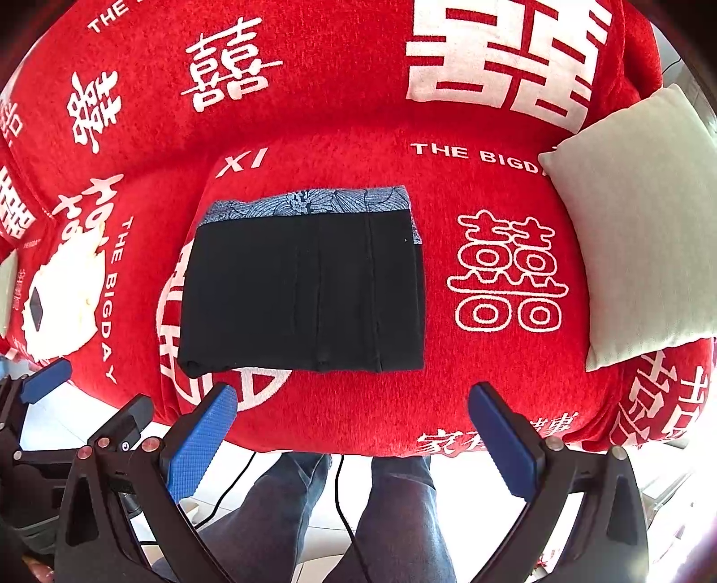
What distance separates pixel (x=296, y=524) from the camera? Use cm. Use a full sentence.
Along the camera's viewing axis, pixel (x=296, y=524) is 32 cm out.
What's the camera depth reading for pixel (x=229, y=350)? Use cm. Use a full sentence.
Measured from the camera, pixel (x=229, y=350) is 25 cm away.
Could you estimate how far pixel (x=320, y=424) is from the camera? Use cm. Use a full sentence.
The distance from the camera to pixel (x=320, y=424) is 31 cm.
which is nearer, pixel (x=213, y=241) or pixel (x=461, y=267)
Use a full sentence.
Between pixel (x=213, y=241) and pixel (x=461, y=267), the one more in the foreground is pixel (x=213, y=241).
